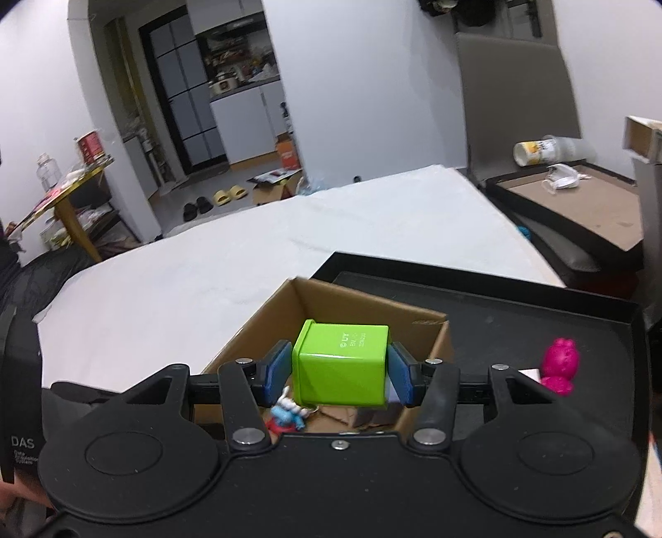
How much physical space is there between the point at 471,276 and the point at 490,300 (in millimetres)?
41

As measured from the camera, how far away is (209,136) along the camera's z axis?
2968mm

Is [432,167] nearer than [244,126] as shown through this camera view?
Yes

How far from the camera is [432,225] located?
1.689ft

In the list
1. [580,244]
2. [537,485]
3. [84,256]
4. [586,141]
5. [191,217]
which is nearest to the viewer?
[537,485]

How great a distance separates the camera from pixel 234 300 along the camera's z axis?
471mm

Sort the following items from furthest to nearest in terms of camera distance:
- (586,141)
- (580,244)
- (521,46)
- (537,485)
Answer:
(586,141)
(521,46)
(580,244)
(537,485)

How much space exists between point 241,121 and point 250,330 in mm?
2779

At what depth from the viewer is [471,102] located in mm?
659

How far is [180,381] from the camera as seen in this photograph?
0.08 metres

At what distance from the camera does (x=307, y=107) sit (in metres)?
1.43

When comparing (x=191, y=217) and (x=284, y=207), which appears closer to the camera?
(x=284, y=207)

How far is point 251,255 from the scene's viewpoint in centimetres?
57.0

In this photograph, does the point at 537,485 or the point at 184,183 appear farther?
the point at 184,183

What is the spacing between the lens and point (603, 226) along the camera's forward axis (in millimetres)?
429

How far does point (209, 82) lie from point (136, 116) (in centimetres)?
102.1

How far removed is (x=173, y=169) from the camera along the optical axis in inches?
120.32

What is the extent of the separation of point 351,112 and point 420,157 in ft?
1.56

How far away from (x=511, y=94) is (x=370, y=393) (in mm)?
881

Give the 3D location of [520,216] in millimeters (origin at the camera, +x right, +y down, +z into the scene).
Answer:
(353, -114, 524)

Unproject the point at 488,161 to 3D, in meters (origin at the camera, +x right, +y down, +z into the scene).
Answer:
(0.396, -0.303, 0.714)

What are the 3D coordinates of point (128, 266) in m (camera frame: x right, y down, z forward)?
(-0.572, -0.022, 0.687)

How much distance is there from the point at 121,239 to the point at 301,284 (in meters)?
1.92
